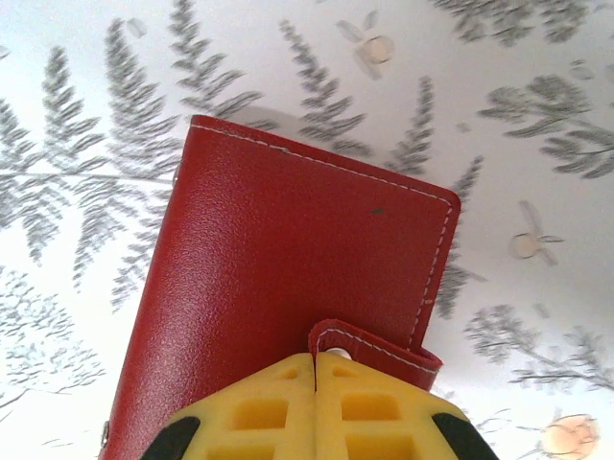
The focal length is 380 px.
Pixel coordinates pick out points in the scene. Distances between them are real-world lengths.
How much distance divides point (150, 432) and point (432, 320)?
87 mm

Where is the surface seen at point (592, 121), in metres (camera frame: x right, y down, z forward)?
(0.086, -0.033, 0.112)

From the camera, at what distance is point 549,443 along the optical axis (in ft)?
0.39

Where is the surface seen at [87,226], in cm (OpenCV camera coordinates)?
(-6.4, -0.1, 10.6)

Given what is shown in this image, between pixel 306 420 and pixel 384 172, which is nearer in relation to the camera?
pixel 306 420

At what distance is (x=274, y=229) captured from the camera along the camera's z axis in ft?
0.33

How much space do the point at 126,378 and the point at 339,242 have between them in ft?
0.23

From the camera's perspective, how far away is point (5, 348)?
0.11 m

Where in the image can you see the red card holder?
(288,259)

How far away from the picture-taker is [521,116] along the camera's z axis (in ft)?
0.36

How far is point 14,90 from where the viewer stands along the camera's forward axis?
103 mm

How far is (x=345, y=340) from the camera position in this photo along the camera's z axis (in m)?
0.10

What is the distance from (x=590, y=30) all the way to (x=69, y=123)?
0.504ft

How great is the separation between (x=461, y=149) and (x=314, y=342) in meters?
0.07

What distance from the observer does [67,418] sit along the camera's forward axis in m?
0.11

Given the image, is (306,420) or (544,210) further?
(544,210)

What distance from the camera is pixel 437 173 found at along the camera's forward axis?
0.363 feet
